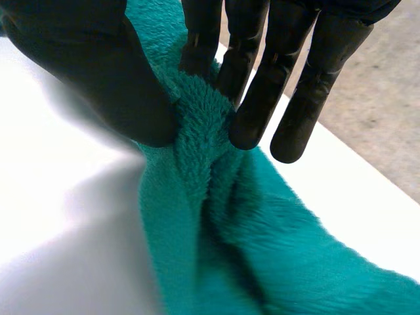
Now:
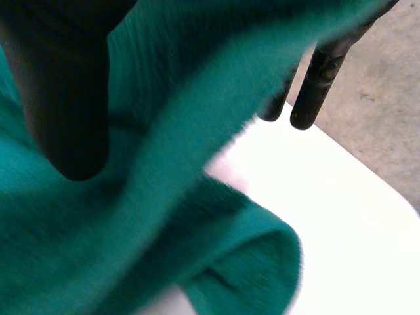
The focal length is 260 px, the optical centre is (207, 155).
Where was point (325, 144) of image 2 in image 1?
out of view
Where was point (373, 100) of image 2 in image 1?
out of view
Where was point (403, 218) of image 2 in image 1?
out of view
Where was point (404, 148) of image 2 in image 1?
out of view
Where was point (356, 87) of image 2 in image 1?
out of view
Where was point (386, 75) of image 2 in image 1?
out of view
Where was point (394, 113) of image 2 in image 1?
out of view
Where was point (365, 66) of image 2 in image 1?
out of view
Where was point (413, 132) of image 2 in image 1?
out of view
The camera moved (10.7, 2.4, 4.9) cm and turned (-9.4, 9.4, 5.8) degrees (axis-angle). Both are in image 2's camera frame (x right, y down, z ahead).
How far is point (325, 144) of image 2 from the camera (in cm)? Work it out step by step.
In image 1: out of view, so can't triangulate
Estimated depth: about 52.2 cm
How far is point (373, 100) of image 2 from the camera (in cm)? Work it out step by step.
In image 1: out of view, so can't triangulate
Estimated depth: about 52.4 cm
